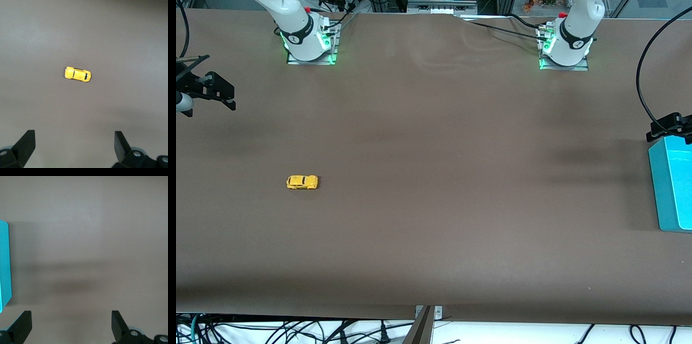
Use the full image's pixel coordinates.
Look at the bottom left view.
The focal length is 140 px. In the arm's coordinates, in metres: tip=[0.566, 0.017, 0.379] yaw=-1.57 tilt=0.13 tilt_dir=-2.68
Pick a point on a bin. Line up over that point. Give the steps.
Bin: at (2, 263)
Where the gripper would land: (71, 257)
Gap right in the picture ≈ -0.236 m
Gap up in the picture ≈ -0.001 m
Picture right, in the arm's axes = (cos(yaw), sin(yaw)) = (cos(-1.57), sin(-1.57)) = (0.001, -1.000)
Picture up, in the arm's axes = (-sin(yaw), cos(yaw)) = (1.000, 0.001)
Move = gap right × picture right + gap up × picture up = -0.236 × (0.001, -1.000) + (-0.001) × (1.000, 0.001) = (-0.001, 0.236) m
New position = tip + move = (0.566, 0.017) + (-0.001, 0.236) = (0.565, 0.253) m
Distance to move = √((-0.001)² + 0.236²) = 0.236 m
Lined up to begin with (within 0.02 m)? 0.236 ≥ 0.02, so no
